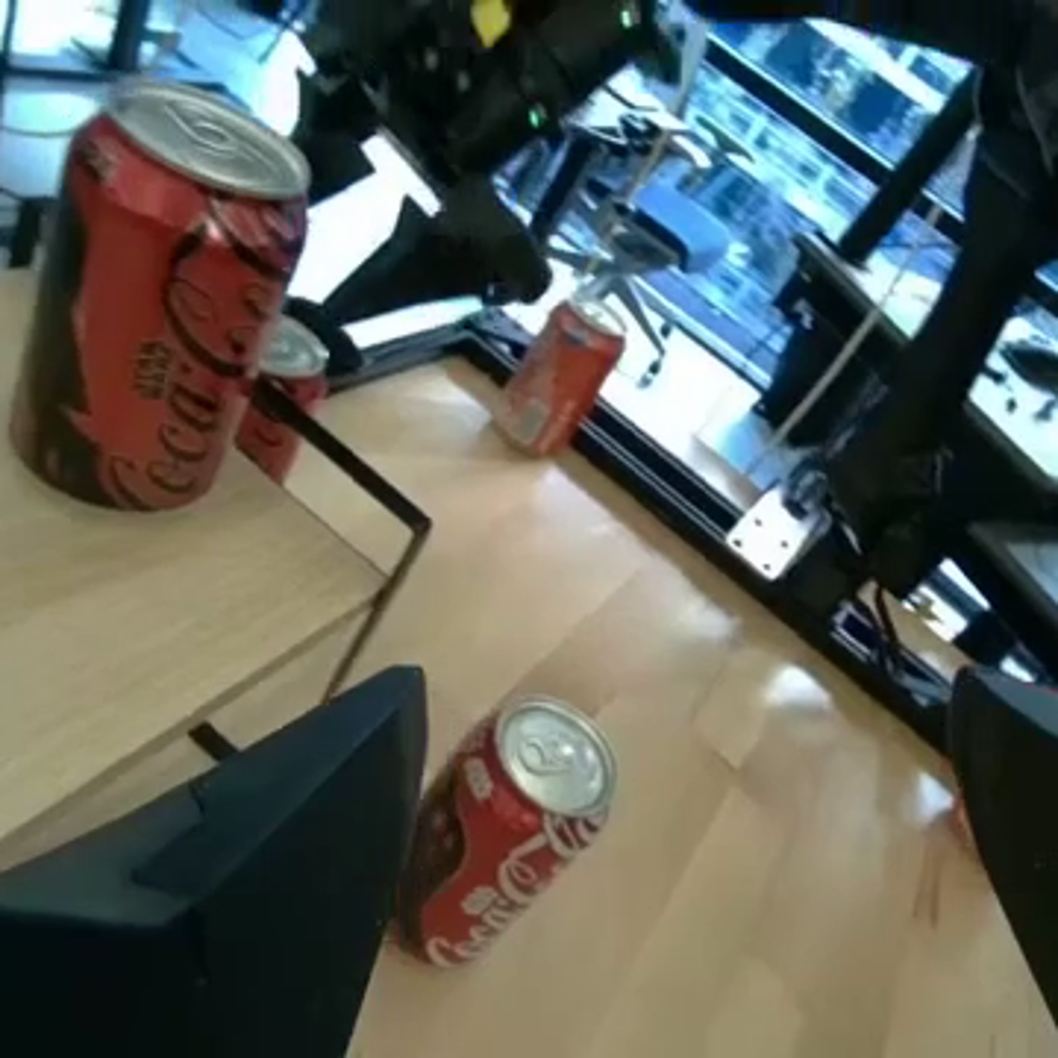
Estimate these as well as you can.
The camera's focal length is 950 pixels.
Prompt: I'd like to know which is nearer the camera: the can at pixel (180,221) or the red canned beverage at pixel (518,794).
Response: Going with the can.

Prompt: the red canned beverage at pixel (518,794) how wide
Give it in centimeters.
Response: Just about 5.9 cm.

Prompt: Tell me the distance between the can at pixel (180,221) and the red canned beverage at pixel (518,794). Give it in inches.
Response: ~8.6 in

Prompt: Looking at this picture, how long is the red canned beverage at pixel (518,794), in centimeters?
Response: around 11.4 cm

